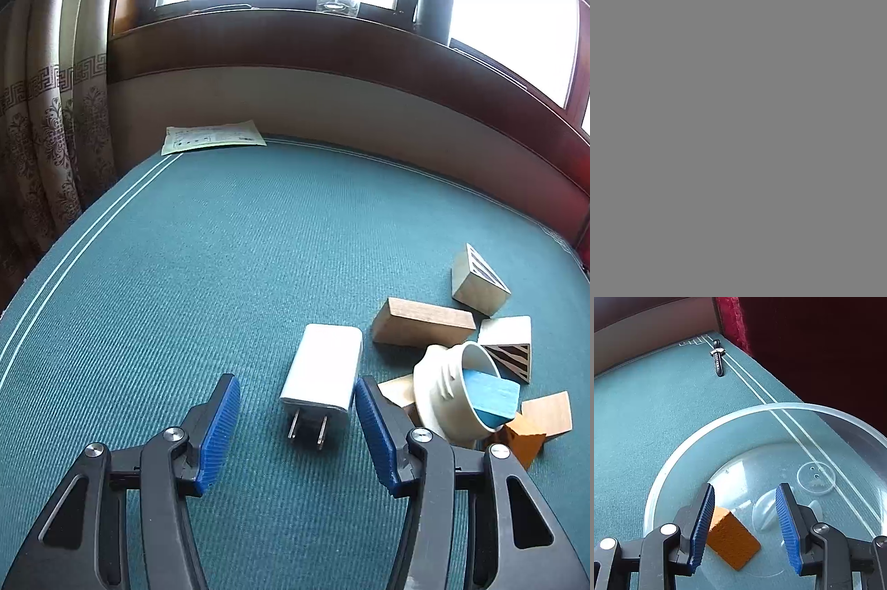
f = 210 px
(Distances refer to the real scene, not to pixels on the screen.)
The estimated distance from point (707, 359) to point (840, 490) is 36.4 centimetres.
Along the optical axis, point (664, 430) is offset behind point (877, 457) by 9.7 centimetres.
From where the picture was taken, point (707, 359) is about 41.6 centimetres away.
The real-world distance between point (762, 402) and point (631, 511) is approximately 21.3 centimetres.
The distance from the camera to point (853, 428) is 19.5 centimetres.
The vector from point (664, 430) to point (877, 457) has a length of 25.6 centimetres.
